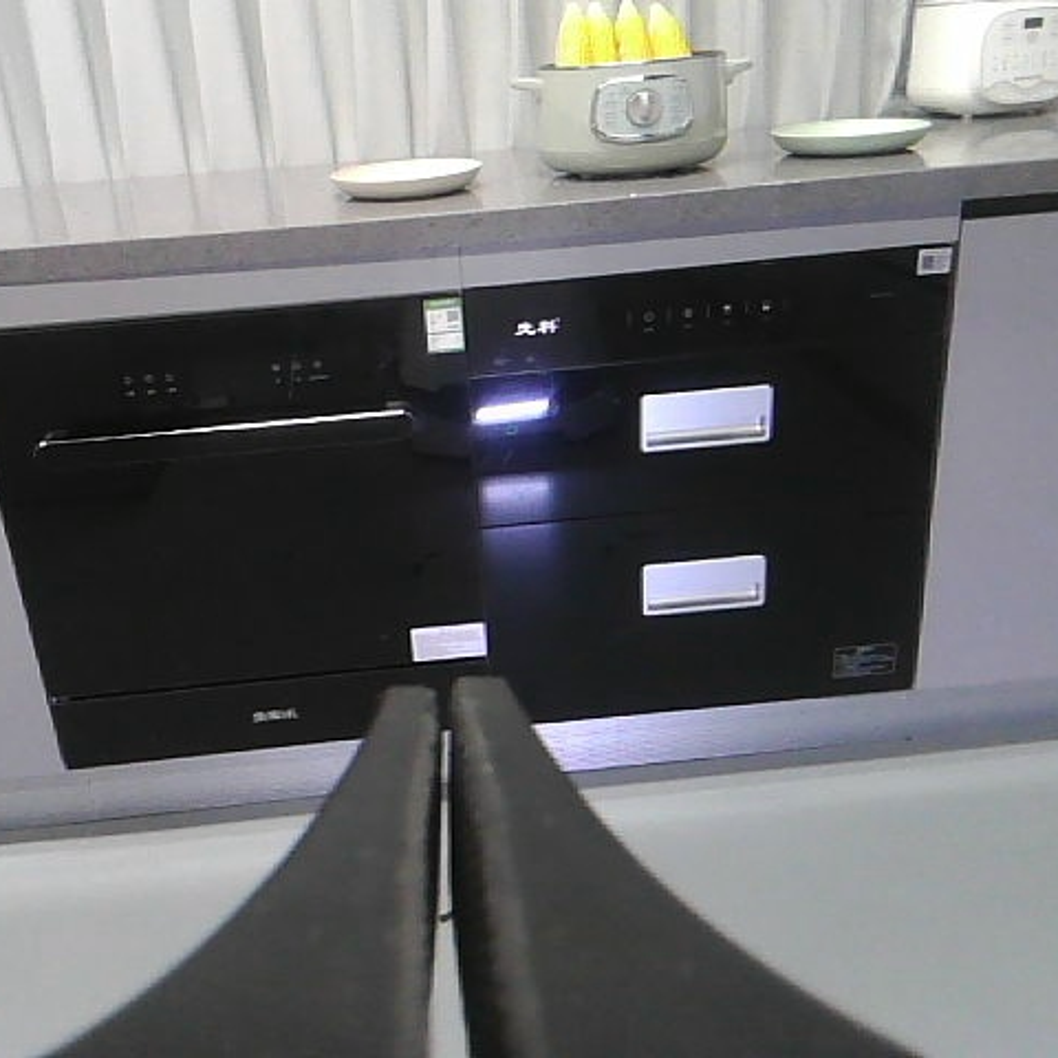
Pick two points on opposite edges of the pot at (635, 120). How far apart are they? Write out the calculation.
Physical span ≈ 12.5 cm
Edges: (630, 62), (641, 172)
Apparent span = √((641 − 630)² + (172 − 62)²) = 111 px
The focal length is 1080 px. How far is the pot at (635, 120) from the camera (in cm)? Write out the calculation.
Distance = focal length × physical span ÷ apparent span = 1080 × 12.5 ÷ 111 = 121.6 cm
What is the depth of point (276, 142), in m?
1.790
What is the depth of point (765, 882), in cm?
134.3
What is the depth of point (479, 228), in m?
1.228
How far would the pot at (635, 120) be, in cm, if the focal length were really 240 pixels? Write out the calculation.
Distance = focal length × physical span ÷ apparent span = 240 × 12.5 ÷ 111 = 27.0 cm
